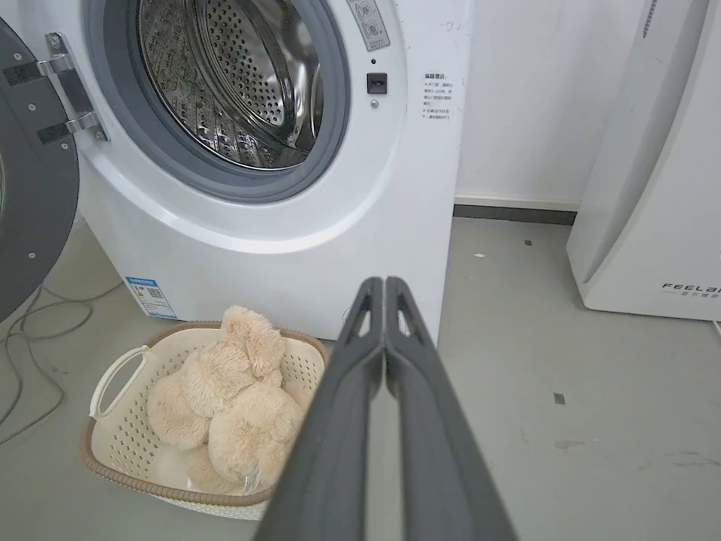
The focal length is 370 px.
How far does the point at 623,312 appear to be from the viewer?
2.383 feet

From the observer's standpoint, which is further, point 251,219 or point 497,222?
point 497,222

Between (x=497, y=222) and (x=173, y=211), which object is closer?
(x=173, y=211)

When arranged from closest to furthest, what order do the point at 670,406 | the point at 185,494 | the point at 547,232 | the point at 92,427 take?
the point at 185,494
the point at 92,427
the point at 670,406
the point at 547,232

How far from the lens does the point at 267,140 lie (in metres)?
0.839

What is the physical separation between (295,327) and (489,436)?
1.254ft

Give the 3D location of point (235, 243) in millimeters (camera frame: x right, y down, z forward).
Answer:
(-201, -44, 602)

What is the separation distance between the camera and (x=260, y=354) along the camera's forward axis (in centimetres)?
54.7

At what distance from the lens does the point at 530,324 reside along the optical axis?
741 millimetres

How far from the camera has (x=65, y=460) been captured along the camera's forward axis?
59.6 centimetres

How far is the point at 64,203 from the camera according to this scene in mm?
516

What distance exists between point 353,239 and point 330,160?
0.114 meters

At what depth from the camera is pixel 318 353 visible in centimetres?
54.6

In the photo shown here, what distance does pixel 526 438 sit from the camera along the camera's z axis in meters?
0.572

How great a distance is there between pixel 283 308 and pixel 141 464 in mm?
304

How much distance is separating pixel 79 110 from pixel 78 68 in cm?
5.5

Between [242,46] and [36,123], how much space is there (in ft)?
1.343

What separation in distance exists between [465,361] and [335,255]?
329 mm

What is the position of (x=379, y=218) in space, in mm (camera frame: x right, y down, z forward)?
(26, -72, 499)

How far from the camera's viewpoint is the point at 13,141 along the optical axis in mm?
440

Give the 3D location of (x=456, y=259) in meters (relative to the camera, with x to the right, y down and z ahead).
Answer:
(0.239, -0.029, 0.915)

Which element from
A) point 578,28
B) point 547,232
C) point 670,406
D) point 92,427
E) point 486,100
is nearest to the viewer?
point 92,427

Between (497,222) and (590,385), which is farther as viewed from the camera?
(497,222)
